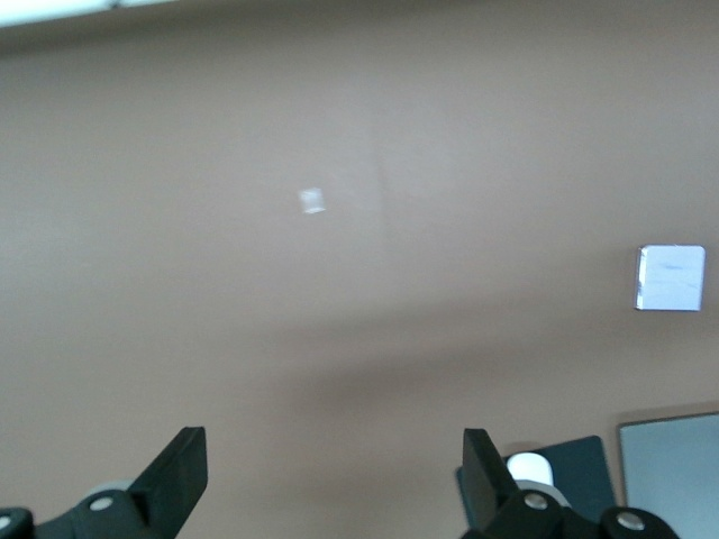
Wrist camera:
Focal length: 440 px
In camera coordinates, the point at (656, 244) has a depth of fifty-seven centimetres.
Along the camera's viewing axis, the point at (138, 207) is fifty-nine centimetres out.
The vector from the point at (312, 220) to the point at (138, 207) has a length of twenty-four centimetres.
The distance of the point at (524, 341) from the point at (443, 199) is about twenty-two centimetres.
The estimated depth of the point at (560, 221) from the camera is fifty-seven centimetres.
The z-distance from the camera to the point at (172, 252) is sixty centimetres.
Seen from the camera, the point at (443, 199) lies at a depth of fifty-seven centimetres.
